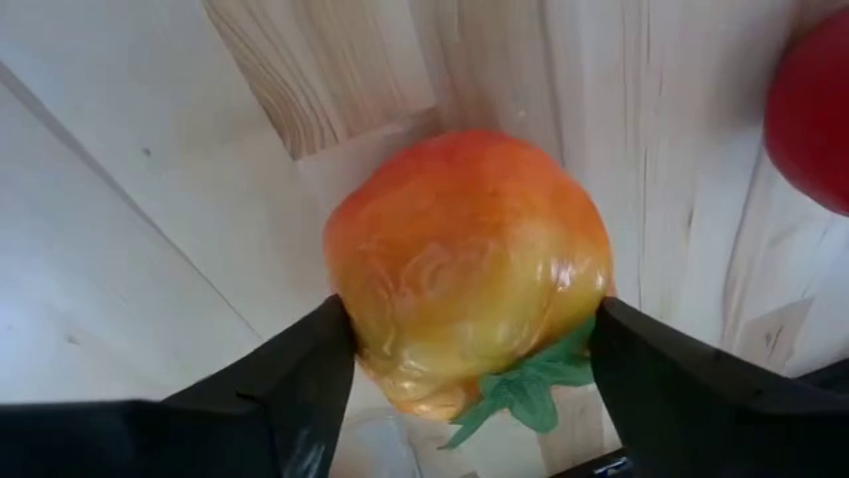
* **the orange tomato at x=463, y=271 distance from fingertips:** 0.026 m.
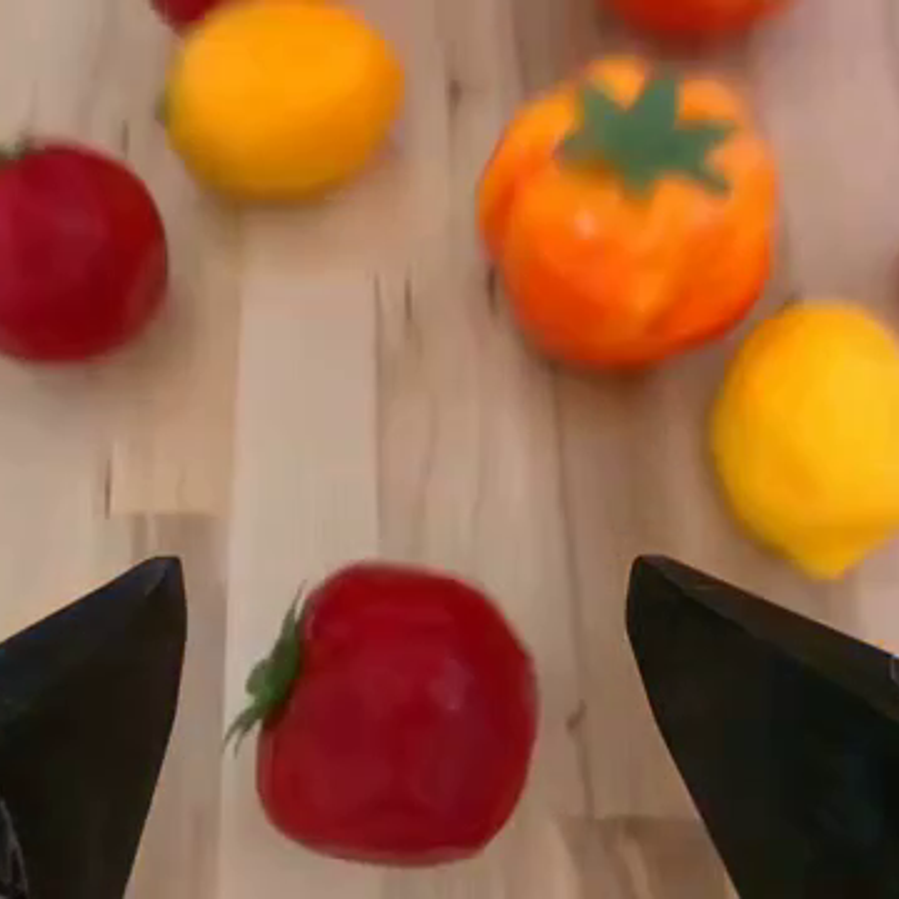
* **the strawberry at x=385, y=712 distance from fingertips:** 0.062 m.
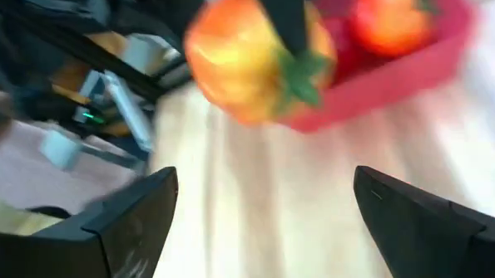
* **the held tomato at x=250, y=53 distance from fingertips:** 0.059 m.
